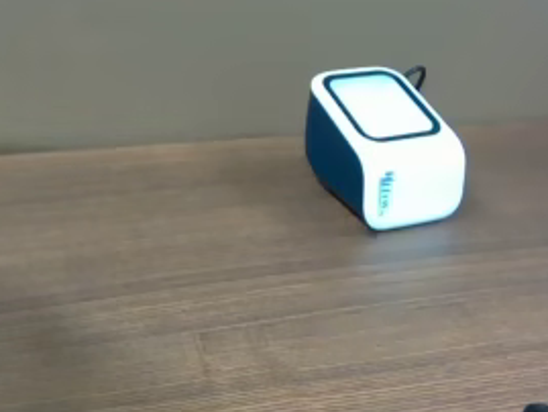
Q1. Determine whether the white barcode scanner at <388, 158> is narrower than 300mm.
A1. yes

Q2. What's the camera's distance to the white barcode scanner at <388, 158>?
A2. 473mm

